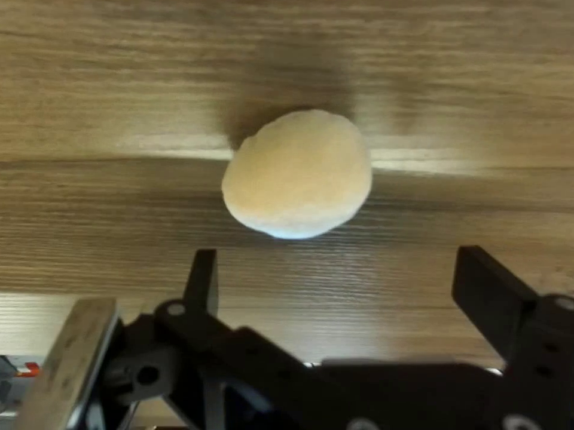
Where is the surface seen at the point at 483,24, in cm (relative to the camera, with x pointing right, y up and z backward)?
(5.8, 5.6, -13.3)

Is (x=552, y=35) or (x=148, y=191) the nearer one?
(x=552, y=35)

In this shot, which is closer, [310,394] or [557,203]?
[310,394]

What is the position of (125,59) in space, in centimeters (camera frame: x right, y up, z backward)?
(-5.1, 5.0, -13.7)

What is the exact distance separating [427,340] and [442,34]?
177 millimetres

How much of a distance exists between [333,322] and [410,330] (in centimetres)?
4.4

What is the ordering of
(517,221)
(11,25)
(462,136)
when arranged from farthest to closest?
1. (517,221)
2. (462,136)
3. (11,25)

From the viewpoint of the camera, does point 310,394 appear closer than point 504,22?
Yes

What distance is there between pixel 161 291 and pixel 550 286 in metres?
0.192

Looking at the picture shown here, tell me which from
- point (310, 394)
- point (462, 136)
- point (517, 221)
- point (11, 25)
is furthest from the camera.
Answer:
point (517, 221)

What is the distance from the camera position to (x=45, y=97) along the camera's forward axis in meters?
0.147

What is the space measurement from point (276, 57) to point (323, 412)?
4.14 inches

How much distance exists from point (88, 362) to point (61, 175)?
0.103 m

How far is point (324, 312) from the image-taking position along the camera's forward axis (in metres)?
0.235

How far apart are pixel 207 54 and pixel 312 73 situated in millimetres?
34

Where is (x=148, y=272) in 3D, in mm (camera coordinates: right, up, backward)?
(-67, -28, -209)

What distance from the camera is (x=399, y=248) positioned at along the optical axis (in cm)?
20.1

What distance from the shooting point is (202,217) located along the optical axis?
0.185 metres

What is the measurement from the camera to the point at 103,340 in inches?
3.93

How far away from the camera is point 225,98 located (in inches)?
5.79

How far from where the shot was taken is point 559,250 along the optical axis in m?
0.203

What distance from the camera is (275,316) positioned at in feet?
0.775

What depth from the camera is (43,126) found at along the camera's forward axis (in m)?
0.154
